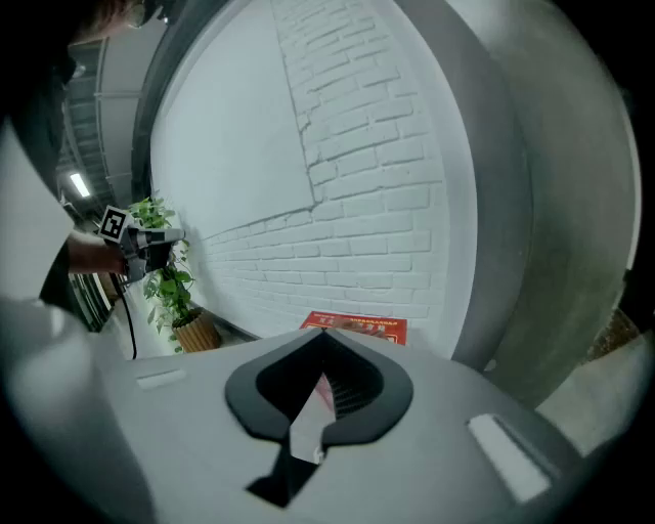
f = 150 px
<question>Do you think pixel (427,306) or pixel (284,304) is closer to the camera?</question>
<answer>pixel (427,306)</answer>
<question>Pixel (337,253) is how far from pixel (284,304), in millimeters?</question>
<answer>around 473 millimeters</answer>
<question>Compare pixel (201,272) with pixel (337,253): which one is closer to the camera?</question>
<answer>pixel (337,253)</answer>
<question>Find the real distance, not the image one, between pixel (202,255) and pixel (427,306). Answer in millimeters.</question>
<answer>around 1489 millimeters</answer>
